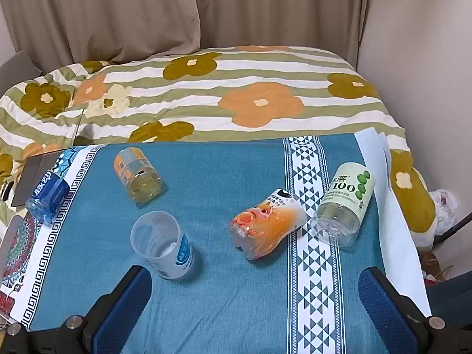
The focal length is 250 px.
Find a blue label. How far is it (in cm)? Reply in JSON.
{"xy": [183, 252], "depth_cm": 26.9}
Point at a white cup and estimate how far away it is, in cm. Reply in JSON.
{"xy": [159, 239], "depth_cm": 30.1}
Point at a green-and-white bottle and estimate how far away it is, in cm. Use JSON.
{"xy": [340, 212], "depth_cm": 28.8}
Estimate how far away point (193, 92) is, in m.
0.875
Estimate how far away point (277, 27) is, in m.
1.158
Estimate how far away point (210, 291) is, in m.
0.288
